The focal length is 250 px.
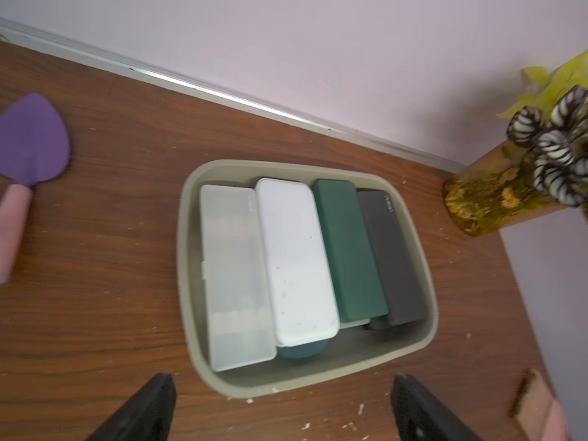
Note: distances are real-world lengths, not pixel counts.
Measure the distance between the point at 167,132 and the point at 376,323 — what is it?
1.359 feet

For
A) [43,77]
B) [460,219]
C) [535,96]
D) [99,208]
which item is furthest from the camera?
[460,219]

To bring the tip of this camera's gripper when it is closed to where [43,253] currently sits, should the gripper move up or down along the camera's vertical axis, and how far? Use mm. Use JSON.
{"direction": "up", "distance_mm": 22}

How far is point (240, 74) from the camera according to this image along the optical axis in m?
0.443

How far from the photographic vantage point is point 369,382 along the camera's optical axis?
1.170ft

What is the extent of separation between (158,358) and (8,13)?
1.543 ft

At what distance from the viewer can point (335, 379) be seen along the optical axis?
1.108ft

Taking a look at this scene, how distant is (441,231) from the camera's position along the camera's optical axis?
55.0 centimetres

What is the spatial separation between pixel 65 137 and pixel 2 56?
14.5 centimetres

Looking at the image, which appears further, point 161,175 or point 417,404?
point 161,175

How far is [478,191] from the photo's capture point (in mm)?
538

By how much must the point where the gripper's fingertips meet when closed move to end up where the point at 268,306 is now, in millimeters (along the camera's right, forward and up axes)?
(-26, 196, -41)

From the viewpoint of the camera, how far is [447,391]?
406 millimetres

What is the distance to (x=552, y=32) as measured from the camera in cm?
41.7

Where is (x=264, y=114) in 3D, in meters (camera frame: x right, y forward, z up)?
(-0.057, 0.477, 0.186)

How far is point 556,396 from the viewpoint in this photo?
1.787 feet

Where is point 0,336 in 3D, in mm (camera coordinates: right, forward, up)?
(-283, 218, -104)

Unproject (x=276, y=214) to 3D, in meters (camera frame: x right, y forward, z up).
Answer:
(-0.025, 0.337, 0.007)

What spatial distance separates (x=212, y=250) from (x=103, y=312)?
133 millimetres

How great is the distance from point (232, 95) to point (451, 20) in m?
0.357

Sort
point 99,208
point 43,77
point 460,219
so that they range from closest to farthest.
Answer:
1. point 99,208
2. point 43,77
3. point 460,219

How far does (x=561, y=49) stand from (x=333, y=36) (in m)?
0.378

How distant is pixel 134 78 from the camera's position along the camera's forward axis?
1.297ft

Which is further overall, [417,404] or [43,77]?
[43,77]

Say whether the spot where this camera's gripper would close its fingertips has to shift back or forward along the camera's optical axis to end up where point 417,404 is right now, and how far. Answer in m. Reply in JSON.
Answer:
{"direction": "back", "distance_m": 0.018}

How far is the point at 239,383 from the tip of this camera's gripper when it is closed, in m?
0.183

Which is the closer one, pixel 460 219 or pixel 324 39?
pixel 324 39
